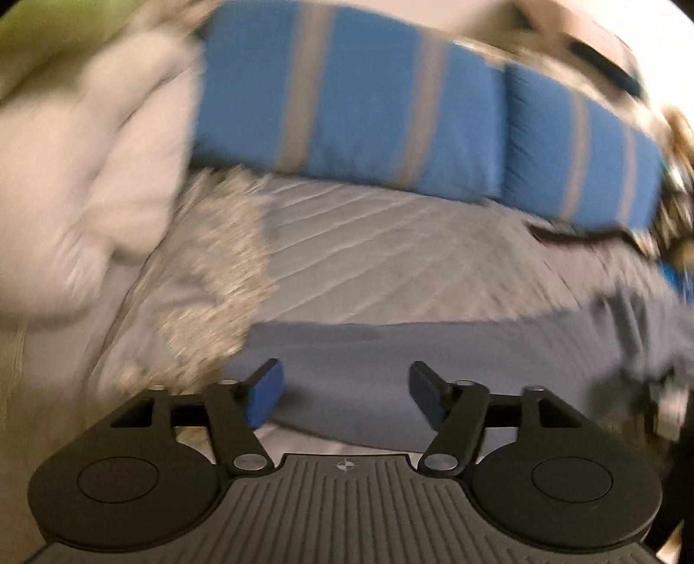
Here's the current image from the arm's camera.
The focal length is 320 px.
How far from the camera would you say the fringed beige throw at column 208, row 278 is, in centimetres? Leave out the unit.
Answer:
30.1
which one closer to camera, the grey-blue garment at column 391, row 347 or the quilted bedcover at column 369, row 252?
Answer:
grey-blue garment
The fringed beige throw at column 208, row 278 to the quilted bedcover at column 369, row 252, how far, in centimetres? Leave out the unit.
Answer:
20.9
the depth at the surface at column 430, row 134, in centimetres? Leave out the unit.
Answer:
49.3
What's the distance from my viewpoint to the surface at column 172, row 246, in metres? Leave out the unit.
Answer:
0.325
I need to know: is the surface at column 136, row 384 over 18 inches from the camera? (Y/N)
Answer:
N
